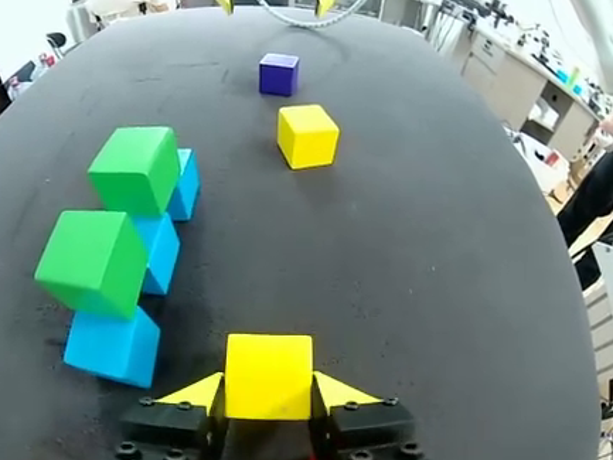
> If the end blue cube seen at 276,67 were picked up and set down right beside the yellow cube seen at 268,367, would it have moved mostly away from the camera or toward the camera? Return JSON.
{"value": "toward the camera"}
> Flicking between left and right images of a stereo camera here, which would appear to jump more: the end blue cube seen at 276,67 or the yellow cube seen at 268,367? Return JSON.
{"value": "the yellow cube"}
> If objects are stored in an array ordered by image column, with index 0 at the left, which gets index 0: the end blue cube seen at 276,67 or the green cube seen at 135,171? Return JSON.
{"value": "the green cube"}
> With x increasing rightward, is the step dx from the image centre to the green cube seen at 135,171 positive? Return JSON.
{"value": "no"}
